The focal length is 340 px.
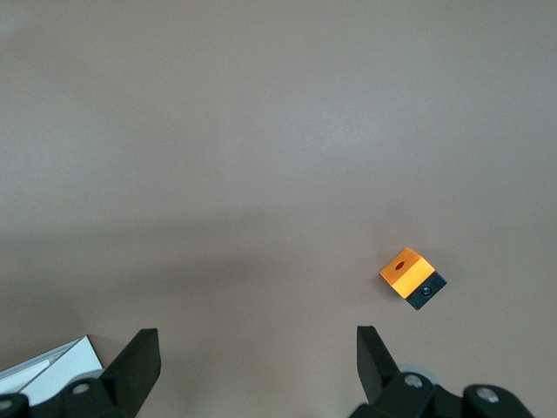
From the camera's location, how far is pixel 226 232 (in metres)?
0.63

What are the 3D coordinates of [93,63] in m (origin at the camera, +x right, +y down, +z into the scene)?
(-0.333, -0.262, 0.594)

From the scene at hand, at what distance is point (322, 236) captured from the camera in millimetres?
630

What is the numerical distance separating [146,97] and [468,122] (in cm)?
57.7

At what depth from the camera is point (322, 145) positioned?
60.7cm

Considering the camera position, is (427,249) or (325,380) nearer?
(427,249)

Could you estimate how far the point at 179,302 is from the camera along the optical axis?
0.65 m

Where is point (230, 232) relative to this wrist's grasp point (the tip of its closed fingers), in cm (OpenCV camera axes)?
(-8.4, -1.9, 46.9)

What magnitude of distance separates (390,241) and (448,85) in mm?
295

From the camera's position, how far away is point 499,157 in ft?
1.98

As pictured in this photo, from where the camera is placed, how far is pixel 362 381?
14.3cm

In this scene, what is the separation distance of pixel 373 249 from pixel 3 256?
712 millimetres

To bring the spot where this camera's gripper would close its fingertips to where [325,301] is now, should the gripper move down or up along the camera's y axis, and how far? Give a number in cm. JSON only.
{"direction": "down", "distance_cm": 11.6}

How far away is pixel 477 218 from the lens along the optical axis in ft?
2.03

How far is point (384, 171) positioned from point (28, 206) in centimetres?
67.1

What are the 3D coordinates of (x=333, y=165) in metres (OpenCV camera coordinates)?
(0.096, -0.082, 0.611)

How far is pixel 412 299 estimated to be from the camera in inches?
22.40

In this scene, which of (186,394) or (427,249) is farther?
(186,394)

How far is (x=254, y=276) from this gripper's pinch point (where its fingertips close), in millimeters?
486

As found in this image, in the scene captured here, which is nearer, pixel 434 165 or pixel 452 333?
pixel 434 165

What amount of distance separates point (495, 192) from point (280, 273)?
423 millimetres

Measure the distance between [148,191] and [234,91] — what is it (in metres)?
0.24

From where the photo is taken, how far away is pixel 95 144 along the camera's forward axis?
61.5cm

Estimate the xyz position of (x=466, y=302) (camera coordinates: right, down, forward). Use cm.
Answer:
(35.8, 17.7, 64.3)

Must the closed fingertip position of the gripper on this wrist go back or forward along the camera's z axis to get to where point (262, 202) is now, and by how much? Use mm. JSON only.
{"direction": "forward", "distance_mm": 460}
